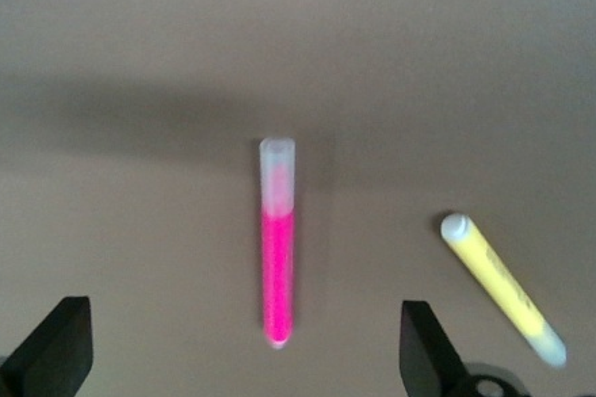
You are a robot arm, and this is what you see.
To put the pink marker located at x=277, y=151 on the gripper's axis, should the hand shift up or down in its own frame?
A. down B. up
B
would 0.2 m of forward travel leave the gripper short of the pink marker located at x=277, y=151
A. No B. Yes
A
